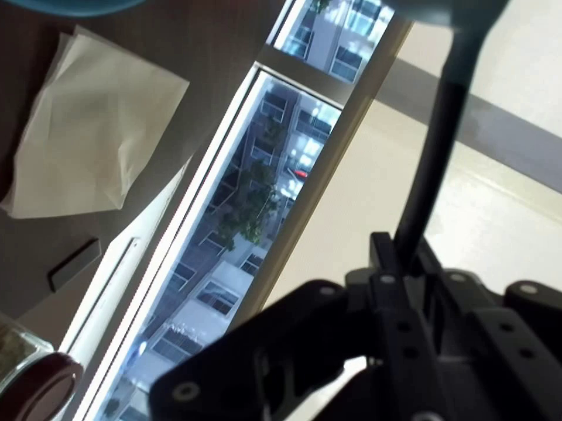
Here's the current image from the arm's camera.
Operator: Estimate depth: the teal scooper seen at (441, 140). [inches] Round it.
Robot: 5
Operator: What distance separates the spot at pixel (468, 238) from the camera, in inches? Round it.
Robot: 29
Operator: Calculate the distance from the teal scooper seen at (441, 140) to the spot at pixel (77, 80). [inches] Round it.
Robot: 9
Operator: In this picture, how far from the camera is the spot at pixel (480, 97), in inches? Round it.
Robot: 28
